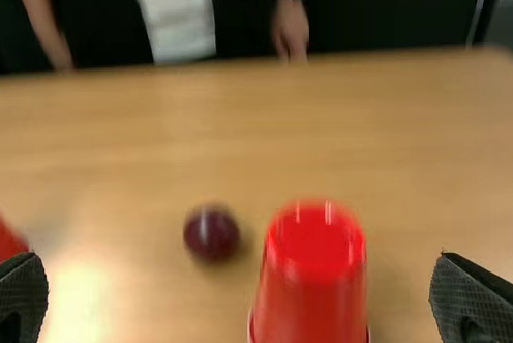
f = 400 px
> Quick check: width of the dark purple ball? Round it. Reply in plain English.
Edge to edge, the dark purple ball spans 5 cm.
